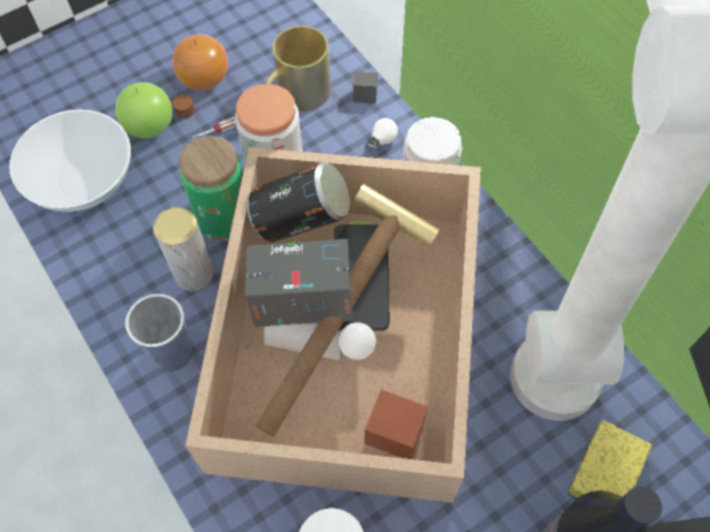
nearer of the bulb at 382,135 and the point at 284,210 - The point at 284,210
the can at 183,249 distance from lens - 99.3 cm
the bowl at 70,160 z distance from camera - 119.3 cm
nearer of the point at 307,97 and the point at 673,12 - The point at 673,12
the point at 313,237 distance from lens - 112.9 cm
d(the can at 183,249, the bowl at 70,160) - 31.9 cm
distance from the point at 673,12 to the bulb at 382,135 - 66.9 cm
lens-to-point at 581,509 distance - 75.2 cm
